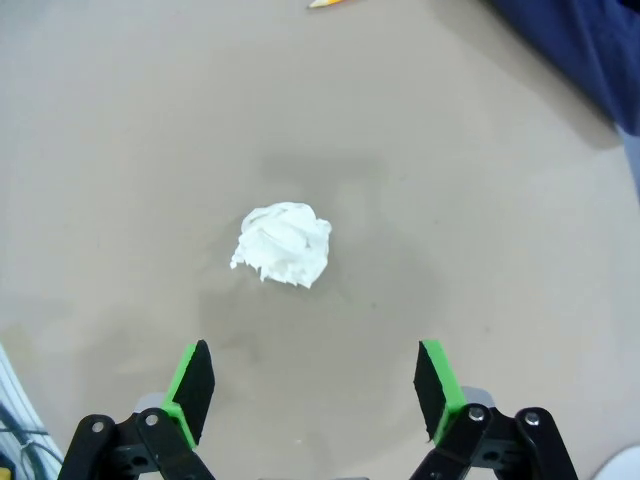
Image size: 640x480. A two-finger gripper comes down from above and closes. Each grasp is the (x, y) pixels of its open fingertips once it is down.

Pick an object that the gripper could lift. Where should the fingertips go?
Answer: [[281, 297], [292, 187]]

